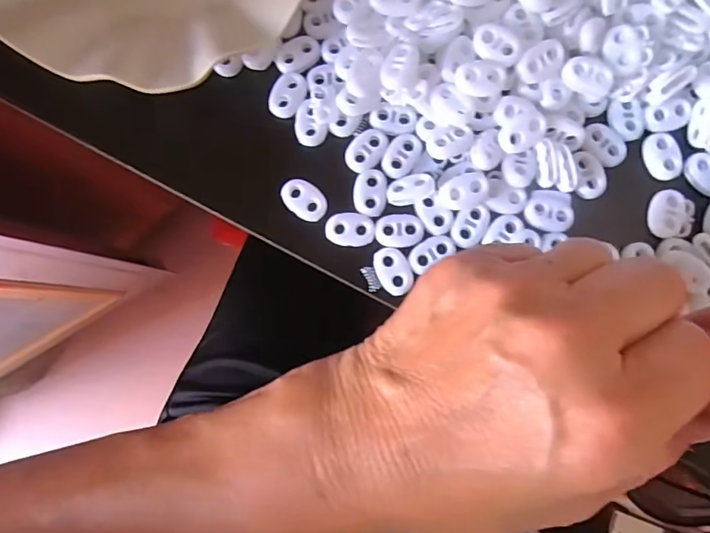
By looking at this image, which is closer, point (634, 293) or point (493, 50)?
point (634, 293)

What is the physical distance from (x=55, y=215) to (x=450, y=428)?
72.2cm

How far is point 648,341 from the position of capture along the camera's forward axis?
0.132 metres

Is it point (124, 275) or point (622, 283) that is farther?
point (124, 275)

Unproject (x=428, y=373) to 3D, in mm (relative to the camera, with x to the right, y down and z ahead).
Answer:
(22, 31, 143)

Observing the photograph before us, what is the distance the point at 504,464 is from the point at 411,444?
1.02 inches

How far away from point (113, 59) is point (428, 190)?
157 mm

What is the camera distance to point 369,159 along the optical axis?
0.231m

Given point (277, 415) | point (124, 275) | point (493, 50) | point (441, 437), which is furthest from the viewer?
point (124, 275)

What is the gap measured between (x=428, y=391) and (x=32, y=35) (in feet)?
0.796

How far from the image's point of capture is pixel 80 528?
16.4 centimetres

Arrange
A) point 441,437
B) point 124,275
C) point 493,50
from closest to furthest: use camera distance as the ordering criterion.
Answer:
point 441,437 < point 493,50 < point 124,275

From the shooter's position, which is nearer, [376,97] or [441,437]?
[441,437]

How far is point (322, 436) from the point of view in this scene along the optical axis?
0.151 meters

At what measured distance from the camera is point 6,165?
603 millimetres

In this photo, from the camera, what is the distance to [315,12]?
0.784ft

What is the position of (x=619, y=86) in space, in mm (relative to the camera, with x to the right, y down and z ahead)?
(125, -85, 228)

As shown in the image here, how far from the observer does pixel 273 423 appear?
0.158m

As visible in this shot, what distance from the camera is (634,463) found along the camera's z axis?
4.56 inches

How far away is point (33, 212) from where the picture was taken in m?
0.655

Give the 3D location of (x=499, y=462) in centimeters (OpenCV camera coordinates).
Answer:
(3.8, 5.1, 12.8)

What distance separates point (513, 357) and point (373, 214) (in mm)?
117

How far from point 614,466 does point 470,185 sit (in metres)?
0.136
